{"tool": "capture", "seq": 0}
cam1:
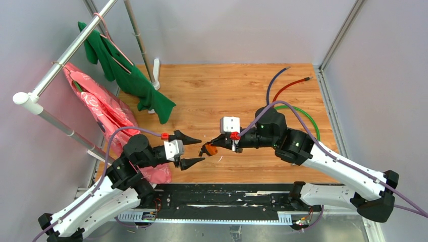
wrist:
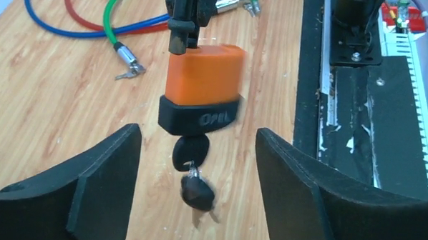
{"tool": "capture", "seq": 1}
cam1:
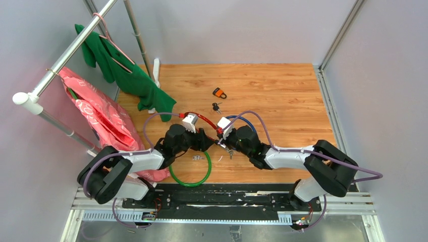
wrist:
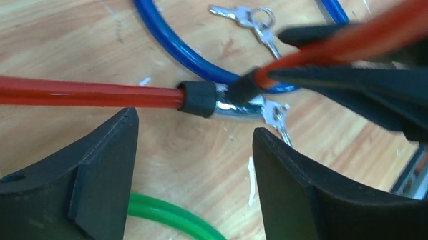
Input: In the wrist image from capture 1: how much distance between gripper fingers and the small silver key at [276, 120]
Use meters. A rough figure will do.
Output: 0.12
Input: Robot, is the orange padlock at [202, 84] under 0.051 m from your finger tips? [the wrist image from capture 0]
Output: Yes.
